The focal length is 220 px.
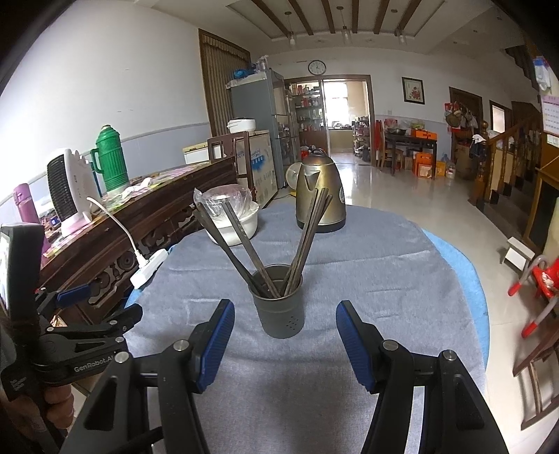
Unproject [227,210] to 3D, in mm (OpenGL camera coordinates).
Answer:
(-88, 57, -330)

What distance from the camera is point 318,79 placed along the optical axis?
3.465m

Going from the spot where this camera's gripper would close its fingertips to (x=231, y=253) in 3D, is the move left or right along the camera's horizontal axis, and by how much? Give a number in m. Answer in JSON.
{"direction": "left", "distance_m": 0.073}

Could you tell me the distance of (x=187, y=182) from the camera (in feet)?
2.378

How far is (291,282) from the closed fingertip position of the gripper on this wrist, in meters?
0.194

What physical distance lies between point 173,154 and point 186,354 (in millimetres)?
2215

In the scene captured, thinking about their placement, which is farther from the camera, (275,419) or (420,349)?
(420,349)

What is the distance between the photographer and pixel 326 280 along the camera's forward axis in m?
0.451

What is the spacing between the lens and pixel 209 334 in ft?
0.314

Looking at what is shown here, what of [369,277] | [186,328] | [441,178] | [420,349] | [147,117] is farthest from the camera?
[441,178]

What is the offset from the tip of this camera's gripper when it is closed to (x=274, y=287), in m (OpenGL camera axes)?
(-0.014, -0.031, -0.213)

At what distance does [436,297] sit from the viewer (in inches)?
13.64

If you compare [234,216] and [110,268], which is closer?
[234,216]

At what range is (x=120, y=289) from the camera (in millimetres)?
480

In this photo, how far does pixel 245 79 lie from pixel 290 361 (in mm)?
3286

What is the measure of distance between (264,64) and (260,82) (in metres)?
0.318

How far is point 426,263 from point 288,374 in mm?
405

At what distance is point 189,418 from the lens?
5.0 centimetres

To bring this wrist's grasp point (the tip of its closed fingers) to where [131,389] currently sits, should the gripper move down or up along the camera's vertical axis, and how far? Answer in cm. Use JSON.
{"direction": "down", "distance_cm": 2.3}

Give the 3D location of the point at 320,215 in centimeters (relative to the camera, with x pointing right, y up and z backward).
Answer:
(5.3, 4.3, -29.8)

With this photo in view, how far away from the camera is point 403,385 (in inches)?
2.37

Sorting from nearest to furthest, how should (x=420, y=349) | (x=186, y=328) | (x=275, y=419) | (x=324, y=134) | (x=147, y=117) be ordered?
1. (x=275, y=419)
2. (x=420, y=349)
3. (x=186, y=328)
4. (x=147, y=117)
5. (x=324, y=134)

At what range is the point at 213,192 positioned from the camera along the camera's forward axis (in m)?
0.580

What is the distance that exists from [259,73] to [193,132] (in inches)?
51.13

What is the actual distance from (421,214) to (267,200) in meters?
1.840

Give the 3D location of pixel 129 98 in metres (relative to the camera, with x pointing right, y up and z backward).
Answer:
(-1.279, 1.227, -1.110)

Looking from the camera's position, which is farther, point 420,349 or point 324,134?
point 324,134
